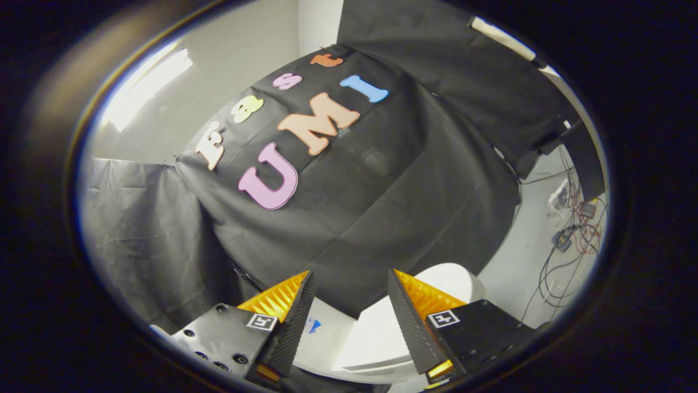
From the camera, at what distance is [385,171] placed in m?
0.780

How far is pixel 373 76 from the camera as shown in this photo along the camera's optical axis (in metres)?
0.829

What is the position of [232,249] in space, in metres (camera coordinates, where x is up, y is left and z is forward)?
(-0.257, 0.594, 0.701)

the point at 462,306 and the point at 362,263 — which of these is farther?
the point at 362,263

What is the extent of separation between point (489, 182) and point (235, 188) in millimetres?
1380

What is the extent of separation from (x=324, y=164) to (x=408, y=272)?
0.671 meters

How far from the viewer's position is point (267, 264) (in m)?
0.705

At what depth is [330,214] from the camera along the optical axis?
29.85 inches

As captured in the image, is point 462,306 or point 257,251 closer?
point 462,306

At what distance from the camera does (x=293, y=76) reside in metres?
0.811

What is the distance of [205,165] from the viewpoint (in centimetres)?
76.6

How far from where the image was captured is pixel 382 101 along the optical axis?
81.1 cm

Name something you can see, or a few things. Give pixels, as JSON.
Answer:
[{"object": "bright ceiling light", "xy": [146, 87]}]

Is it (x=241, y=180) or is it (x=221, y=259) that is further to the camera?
(x=241, y=180)

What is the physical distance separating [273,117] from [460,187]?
1059mm

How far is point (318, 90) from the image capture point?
31.65 inches

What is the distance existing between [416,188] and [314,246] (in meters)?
0.540

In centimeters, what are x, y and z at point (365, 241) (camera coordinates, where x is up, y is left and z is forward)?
(-18.2, -4.7, 73.8)
